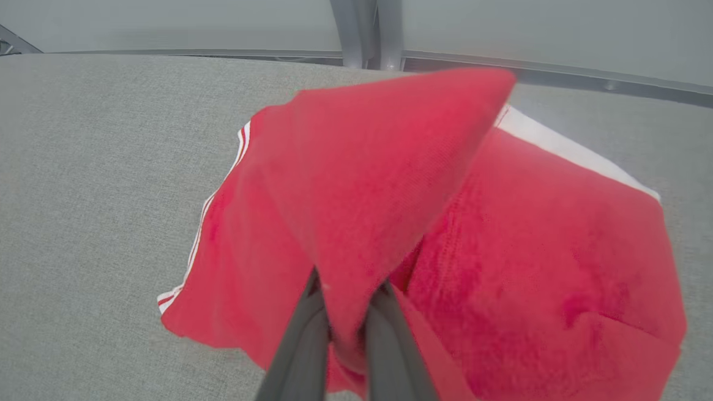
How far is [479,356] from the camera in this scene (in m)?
0.155

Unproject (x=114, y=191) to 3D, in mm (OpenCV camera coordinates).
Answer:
(-225, -8, 267)

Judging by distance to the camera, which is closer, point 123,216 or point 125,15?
point 123,216

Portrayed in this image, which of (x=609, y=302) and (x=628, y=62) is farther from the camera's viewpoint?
(x=628, y=62)

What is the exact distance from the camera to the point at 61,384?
0.736ft

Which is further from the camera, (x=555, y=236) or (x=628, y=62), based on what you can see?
(x=628, y=62)

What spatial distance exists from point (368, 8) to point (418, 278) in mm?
516

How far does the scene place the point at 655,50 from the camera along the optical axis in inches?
19.25

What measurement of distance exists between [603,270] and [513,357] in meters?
0.066

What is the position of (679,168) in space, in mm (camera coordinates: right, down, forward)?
(242, -24, 225)

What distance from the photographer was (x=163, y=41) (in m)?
0.685

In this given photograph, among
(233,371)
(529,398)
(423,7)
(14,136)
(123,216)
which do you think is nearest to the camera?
(529,398)

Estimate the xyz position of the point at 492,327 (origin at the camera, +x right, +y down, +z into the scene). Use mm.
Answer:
(71, 66, 159)

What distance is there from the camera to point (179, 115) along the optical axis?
0.288 meters

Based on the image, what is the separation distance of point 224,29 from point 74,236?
0.527 metres

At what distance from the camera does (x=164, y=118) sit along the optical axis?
289mm

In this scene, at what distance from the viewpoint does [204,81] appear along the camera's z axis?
0.991ft

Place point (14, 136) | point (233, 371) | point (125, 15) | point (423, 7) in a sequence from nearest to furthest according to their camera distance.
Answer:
point (233, 371) < point (14, 136) < point (423, 7) < point (125, 15)

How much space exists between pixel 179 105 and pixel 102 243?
0.481 feet

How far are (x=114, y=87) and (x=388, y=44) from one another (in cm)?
46.2

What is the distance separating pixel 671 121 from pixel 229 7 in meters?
0.653

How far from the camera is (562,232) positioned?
0.168 meters

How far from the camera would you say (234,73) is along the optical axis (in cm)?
30.2
